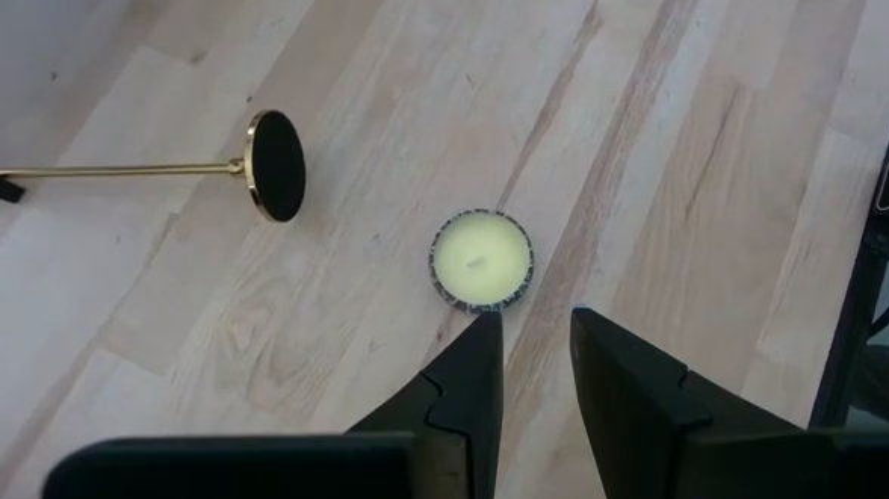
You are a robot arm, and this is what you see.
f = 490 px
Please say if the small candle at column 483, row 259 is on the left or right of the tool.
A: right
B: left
B
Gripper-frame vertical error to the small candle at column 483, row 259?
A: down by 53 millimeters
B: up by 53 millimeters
A
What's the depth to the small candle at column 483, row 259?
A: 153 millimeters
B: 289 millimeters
B
